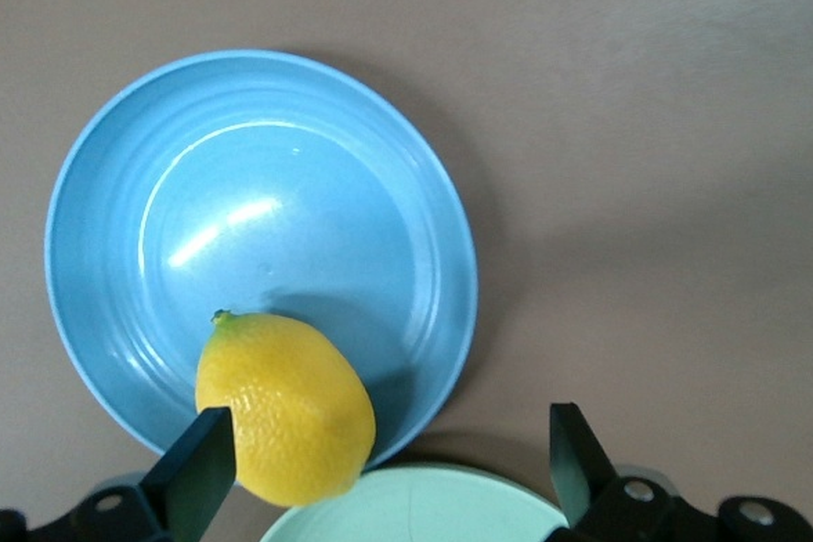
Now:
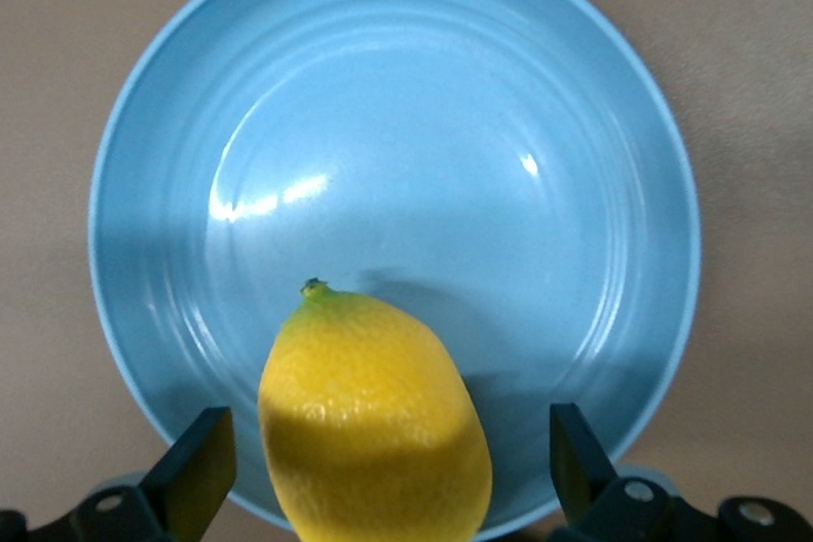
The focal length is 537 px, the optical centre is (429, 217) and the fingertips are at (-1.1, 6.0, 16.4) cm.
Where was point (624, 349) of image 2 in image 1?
[440, 321]
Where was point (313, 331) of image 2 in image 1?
[219, 347]
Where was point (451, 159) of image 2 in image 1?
[305, 203]
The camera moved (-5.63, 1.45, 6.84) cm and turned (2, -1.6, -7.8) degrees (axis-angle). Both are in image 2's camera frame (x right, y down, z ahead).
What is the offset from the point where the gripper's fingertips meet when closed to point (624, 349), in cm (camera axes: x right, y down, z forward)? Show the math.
Same point in image 1: (440, 321)
Lens distortion: small
Without the rotation = (440, 321) rotated by (-2, 1.6, 7.8) degrees = (439, 342)
Disparity in x = 439 - 624 = -185 px
Pixels from centre = 439 - 429 = 10 px
Depth = (focal length * move right - pixels from centre * move ahead) / disparity = (537 * (-5.63) - 10 * 6.84) / (-185) = (-3023.31 - 68.4) / (-185) = -3091.71 / (-185) = 16.7 cm
Right of the camera = (x - centre x) * depth / focal length = (624 - 429) * 16.7 / 537 = 6.1 cm
Down from the camera = (y - centre y) * depth / focal length = (349 - 217) * 16.7 / 537 = 4.1 cm
From the fingertips = (right, down, depth) - fingertips = (6.1, 4.1, 16.7) - (-1.1, 6.0, 16.4) = (7.2, -1.9, 0.3) cm
Would the fingertips close on that exact spot? no
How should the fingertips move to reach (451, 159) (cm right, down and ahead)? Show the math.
Same point in image 1: (305, 203)
Lens distortion: small
Without the rotation = (305, 203) rotated by (-2, 1.6, 7.8) degrees = (323, 206)
Disparity in x = 323 - 451 = -128 px
Pixels from centre = 323 - 429 = -106 px
Depth = (focal length * move right - pixels from centre * move ahead) / disparity = (537 * (-5.63) - (-106) * 6.84) / (-128) = (-3023.31 - (-725.04)) / (-128) = -2298.27 / (-128) = 18.0 cm
Right of the camera = (x - centre x) * depth / focal length = (451 - 429) * 18.0 / 537 = 0.7 cm
Down from the camera = (y - centre y) * depth / focal length = (159 - 217) * 18.0 / 537 = -1.9 cm
From the fingertips = (right, down, depth) - fingertips = (0.7, -1.9, 18.0) - (-1.1, 6.0, 16.4) = (1.8, -7.9, 1.6) cm
Would the fingertips close on that exact spot? no
